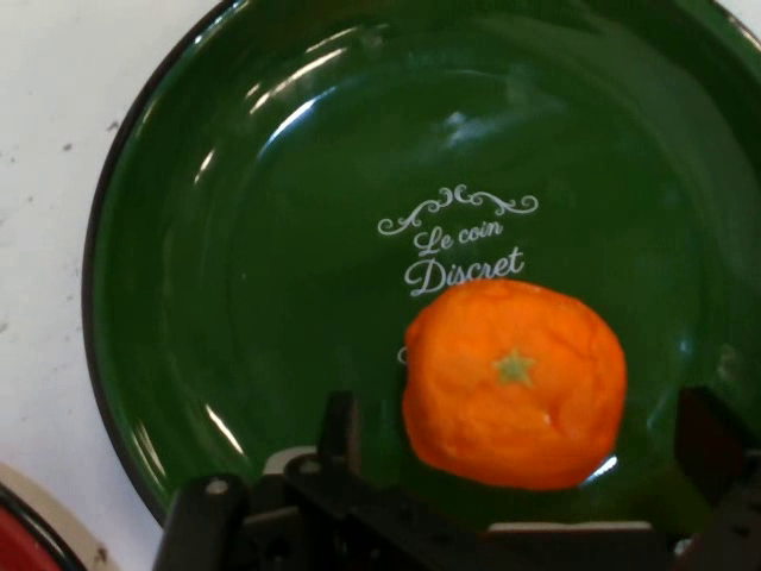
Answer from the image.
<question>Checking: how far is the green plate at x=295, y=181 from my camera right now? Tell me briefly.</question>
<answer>Roughly 24.7 centimeters.</answer>
